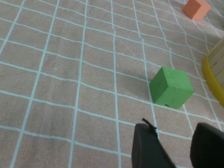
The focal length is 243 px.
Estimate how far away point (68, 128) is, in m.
0.235
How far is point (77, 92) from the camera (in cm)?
27.1
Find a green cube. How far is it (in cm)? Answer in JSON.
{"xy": [170, 87], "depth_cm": 27.5}
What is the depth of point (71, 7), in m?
0.398
